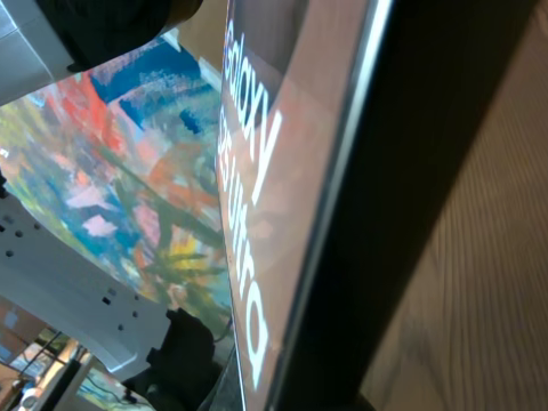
How far does the spot at pixel 148,199 lie from the point of view of this shot in centimetres? Format: JSON Answer: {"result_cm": 114.3}
What is the depth value of the spot at pixel 178,277 in centimetres? Format: JSON Answer: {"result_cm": 139.6}
Find the depth of the spot at pixel 481,332. Measure in centimetres. Format: JSON Answer: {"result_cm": 29.9}
Farther one, the spot at pixel 207,123 or the spot at pixel 118,187? Format: JSON Answer: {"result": "spot at pixel 118,187"}
The spot at pixel 115,49 — depth in centimetres? Format: JSON Answer: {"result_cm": 17.0}
In this photo, does the spot at pixel 123,212 lie less than 300 cm from the point the shot was taken from? Format: JSON Answer: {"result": true}
distance the spot at pixel 123,212 and the spot at pixel 178,277
Measure in centimetres. Format: JSON Answer: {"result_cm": 33.3}
